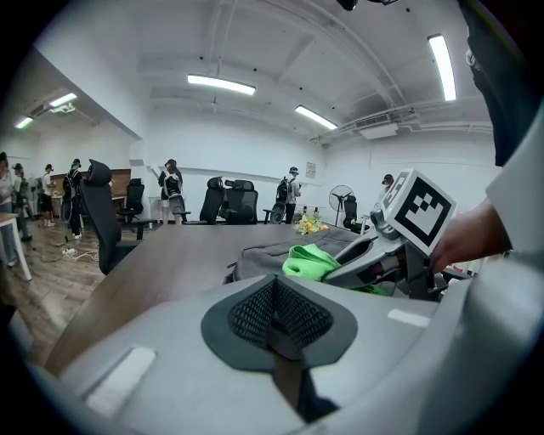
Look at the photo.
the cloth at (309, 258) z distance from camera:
18.4cm
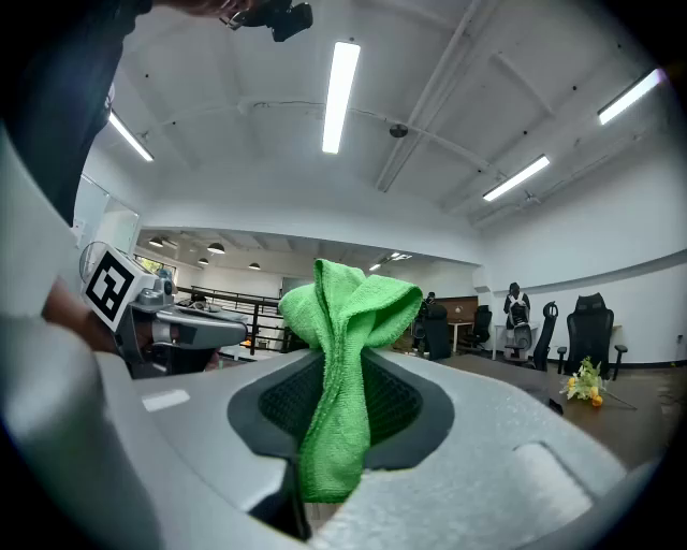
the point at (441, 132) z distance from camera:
172.2cm
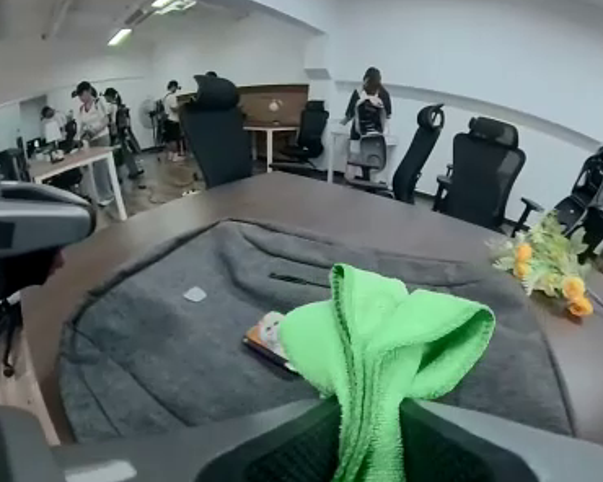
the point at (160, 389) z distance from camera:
18.0cm
